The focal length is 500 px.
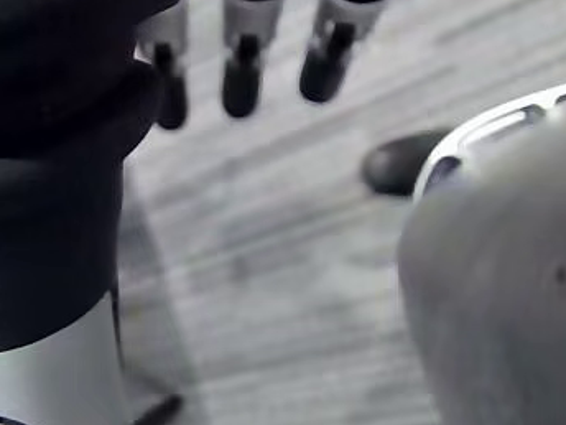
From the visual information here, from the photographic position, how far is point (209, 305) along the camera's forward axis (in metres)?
0.651

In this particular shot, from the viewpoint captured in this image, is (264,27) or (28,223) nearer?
(28,223)

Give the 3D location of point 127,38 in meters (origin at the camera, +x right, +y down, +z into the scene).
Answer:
(-0.019, -0.022, 0.059)

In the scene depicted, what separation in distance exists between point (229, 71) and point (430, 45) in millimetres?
427

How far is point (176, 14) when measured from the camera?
123 mm

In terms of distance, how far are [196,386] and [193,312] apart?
9.7cm

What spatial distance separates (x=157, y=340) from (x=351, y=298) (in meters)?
0.270

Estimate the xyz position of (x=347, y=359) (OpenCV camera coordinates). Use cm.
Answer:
(7.1, 16.6, 60.8)

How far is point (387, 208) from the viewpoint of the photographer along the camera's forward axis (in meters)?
0.577

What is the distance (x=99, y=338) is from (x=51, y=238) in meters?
0.022

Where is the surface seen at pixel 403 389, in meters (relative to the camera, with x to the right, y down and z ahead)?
(0.128, 0.191, 0.593)

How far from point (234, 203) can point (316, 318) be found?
0.167 meters

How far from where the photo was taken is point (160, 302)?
67.2 centimetres

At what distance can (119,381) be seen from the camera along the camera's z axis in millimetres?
82

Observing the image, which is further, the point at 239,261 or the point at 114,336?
the point at 239,261

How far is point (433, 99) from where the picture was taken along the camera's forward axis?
0.549 m

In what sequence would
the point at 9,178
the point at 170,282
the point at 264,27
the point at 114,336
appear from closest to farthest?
the point at 9,178 → the point at 114,336 → the point at 264,27 → the point at 170,282

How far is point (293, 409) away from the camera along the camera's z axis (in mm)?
632

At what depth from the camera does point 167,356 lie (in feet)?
2.223

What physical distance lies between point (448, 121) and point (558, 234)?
1.457 feet

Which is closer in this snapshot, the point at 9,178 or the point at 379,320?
the point at 9,178

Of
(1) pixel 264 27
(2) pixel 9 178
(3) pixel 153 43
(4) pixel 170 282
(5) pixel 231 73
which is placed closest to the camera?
(2) pixel 9 178

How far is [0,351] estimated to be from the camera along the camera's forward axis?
0.063 m
